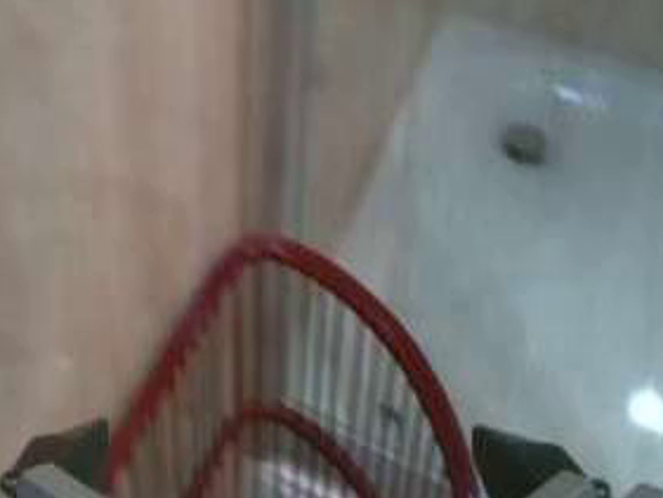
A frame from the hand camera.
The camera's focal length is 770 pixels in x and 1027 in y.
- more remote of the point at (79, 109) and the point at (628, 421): point at (628, 421)
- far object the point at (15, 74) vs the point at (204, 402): point at (204, 402)
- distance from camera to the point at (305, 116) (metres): 0.578
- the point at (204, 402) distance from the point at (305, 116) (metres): 0.195
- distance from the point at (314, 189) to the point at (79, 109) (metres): 0.248
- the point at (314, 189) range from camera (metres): 0.609
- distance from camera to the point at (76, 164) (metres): 0.403
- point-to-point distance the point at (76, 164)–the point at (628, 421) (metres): 0.452
